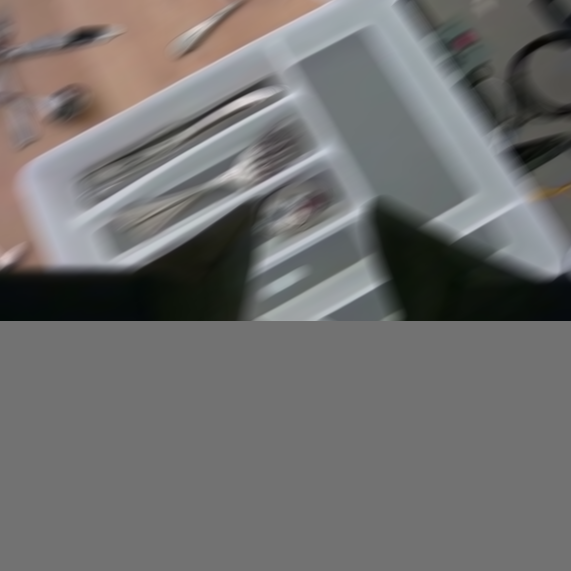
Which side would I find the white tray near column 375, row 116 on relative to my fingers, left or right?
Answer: Looks like right.
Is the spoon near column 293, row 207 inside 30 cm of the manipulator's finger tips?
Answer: Yes.
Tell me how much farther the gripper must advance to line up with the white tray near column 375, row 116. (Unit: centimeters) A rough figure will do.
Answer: Estimated 20 cm.
